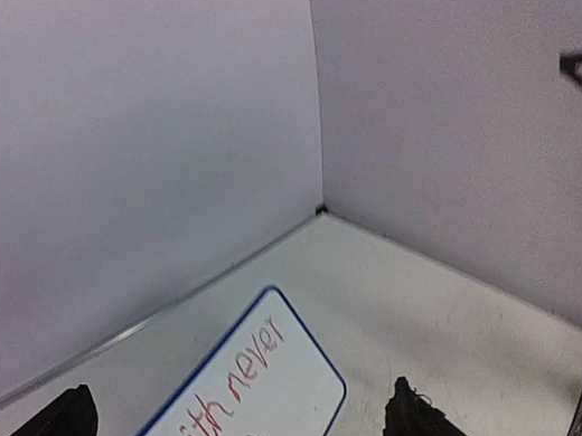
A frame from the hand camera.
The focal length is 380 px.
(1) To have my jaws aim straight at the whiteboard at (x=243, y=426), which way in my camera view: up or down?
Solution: down
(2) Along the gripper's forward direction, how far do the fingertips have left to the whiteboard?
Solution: around 0.175m
